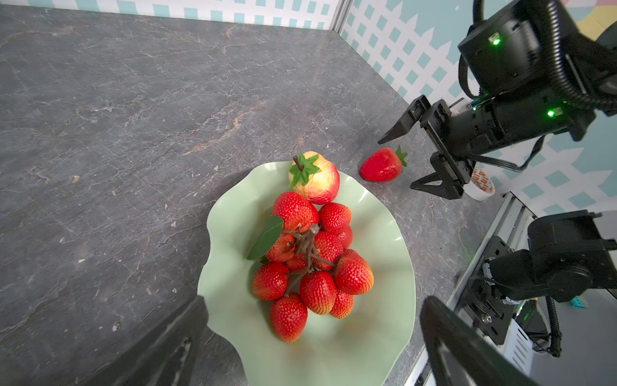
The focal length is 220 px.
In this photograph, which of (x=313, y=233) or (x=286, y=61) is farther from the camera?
(x=286, y=61)

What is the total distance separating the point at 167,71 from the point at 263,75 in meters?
0.177

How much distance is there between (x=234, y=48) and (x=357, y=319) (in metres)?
0.535

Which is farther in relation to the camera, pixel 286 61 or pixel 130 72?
pixel 286 61

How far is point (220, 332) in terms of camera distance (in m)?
0.161

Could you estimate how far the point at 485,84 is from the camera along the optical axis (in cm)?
21.7

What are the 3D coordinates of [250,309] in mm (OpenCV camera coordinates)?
(-58, 109, 205)

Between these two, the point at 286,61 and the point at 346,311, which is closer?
the point at 346,311

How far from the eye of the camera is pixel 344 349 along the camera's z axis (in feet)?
0.706

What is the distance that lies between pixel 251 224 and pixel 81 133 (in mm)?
240

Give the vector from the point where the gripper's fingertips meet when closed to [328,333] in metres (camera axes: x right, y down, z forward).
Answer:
(0.019, 0.098, 0.140)

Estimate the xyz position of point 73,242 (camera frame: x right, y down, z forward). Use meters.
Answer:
(-0.232, 0.050, 0.209)

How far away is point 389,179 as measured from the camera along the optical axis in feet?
1.278

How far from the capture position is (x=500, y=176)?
57.0 centimetres

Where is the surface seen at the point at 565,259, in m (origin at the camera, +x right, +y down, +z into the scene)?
(0.315, 0.085, 0.267)

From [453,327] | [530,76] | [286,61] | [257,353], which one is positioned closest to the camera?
[453,327]

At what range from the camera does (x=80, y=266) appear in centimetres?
20.1

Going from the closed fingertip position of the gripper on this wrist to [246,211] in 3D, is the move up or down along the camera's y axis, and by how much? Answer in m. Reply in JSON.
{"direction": "up", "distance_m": 0.026}

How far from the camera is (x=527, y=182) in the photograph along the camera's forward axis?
53.4 centimetres

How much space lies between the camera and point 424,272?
0.333 metres

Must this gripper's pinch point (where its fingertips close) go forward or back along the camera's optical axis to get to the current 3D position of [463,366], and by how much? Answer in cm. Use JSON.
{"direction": "back", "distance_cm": 2.5}

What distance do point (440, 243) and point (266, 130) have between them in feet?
1.172

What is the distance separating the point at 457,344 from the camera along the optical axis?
72 mm

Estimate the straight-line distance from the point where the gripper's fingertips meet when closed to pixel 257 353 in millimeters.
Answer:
109

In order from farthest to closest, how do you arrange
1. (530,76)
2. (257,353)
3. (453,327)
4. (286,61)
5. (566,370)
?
(286,61)
(566,370)
(530,76)
(257,353)
(453,327)

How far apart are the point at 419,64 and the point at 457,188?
48.4 cm

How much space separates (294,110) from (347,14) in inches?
21.59
